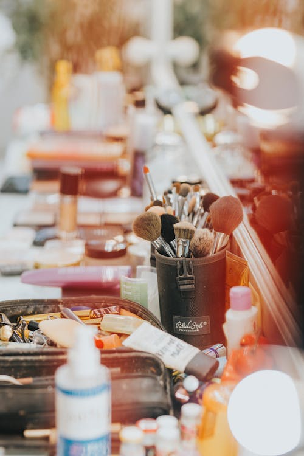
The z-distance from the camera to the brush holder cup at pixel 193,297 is 120.2 cm.
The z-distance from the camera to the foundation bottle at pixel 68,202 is 184.2 cm.
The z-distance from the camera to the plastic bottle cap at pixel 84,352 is 91.7 cm.
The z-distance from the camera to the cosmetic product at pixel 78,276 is 145.4 cm.
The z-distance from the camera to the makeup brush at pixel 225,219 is 120.2 cm.
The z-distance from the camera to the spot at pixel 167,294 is 121.6 cm.
